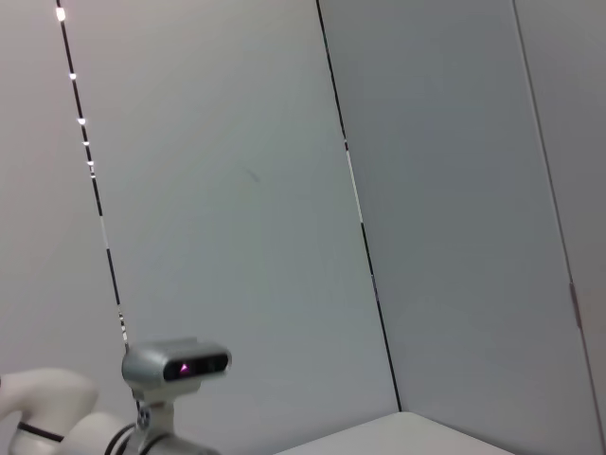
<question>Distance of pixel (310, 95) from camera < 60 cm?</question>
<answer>no</answer>
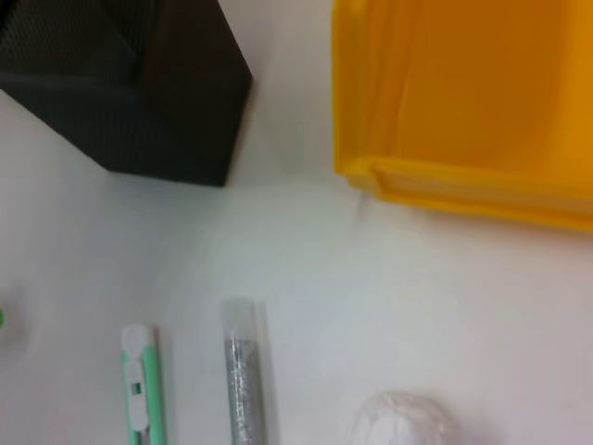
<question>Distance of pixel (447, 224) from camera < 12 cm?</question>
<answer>no</answer>
